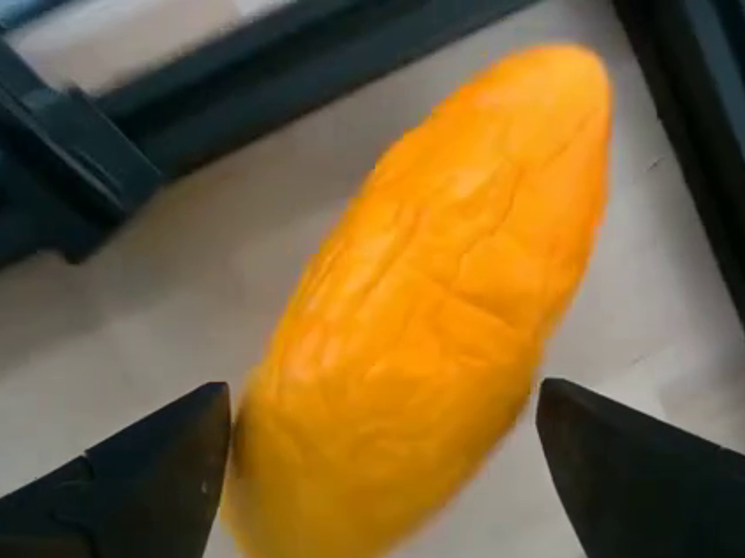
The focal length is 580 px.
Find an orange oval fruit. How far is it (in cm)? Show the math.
Position in the image: (420, 335)
Endpoints: (314, 256), (537, 365)
Size in pixels = sqrt((537 - 314)^2 + (365 - 256)^2) = 248 px
Actual size: about 4.4 cm
Distance = focal length * actual size / size in pixels = 580 * 4.4 / 248 = 10.3 cm
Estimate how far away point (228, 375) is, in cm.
14.7
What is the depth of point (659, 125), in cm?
15.1
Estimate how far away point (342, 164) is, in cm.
14.5
